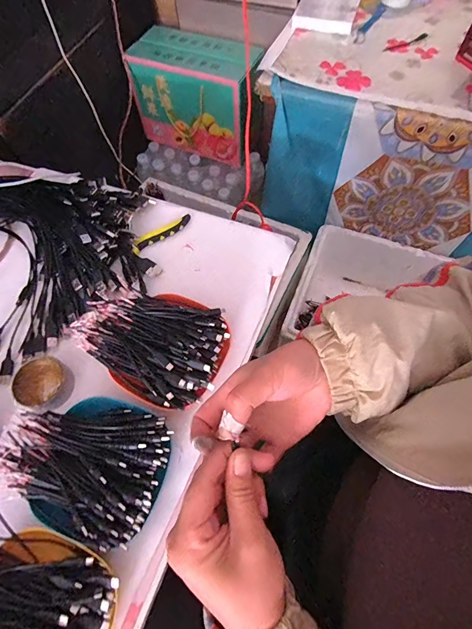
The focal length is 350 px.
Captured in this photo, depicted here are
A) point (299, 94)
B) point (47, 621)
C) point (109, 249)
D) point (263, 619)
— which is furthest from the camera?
point (299, 94)

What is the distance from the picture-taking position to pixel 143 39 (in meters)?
0.877

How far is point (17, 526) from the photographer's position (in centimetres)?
35.0

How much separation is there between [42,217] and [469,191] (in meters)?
0.795

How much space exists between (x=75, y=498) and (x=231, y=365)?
0.686 feet

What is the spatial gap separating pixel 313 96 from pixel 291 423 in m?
0.629

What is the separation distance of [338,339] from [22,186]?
0.557 metres

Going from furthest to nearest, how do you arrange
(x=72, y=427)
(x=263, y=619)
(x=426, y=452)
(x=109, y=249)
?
(x=109, y=249) > (x=72, y=427) > (x=426, y=452) > (x=263, y=619)

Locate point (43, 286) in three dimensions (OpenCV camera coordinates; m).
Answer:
(-0.275, -0.039, 0.496)

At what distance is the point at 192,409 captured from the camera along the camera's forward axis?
390 millimetres

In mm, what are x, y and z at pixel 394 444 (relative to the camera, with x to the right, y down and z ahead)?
(126, 103, 275)

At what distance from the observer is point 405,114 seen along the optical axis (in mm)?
623

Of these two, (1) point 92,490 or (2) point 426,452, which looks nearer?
(2) point 426,452

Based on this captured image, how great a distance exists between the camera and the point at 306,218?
36.72 inches

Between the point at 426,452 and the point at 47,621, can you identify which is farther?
the point at 47,621

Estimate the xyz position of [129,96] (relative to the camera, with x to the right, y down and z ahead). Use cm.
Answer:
(-28.2, -58.1, 92.2)

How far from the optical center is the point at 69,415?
0.388 meters

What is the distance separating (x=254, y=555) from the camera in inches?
8.63

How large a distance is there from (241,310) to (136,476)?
23.4cm

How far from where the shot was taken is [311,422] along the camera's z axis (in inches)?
11.55

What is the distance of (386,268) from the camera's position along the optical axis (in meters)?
0.931

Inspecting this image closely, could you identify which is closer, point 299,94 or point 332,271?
point 299,94

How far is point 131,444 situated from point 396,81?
2.567ft
